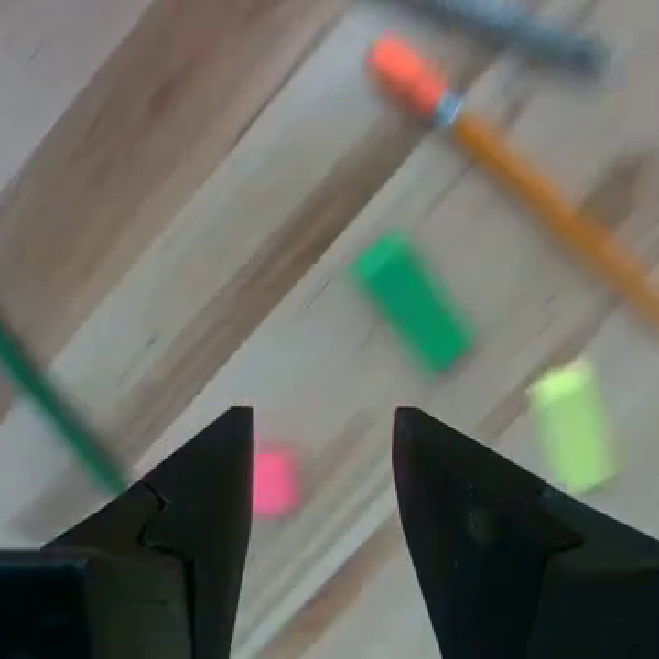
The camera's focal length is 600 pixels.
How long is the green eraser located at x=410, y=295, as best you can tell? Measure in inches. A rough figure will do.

2 inches

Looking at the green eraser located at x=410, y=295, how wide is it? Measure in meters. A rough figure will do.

0.02 meters

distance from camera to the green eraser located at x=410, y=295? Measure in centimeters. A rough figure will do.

20 centimeters

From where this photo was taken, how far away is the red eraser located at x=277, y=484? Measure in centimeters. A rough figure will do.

21 centimeters

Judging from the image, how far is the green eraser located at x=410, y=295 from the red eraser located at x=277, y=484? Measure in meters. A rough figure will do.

0.08 meters

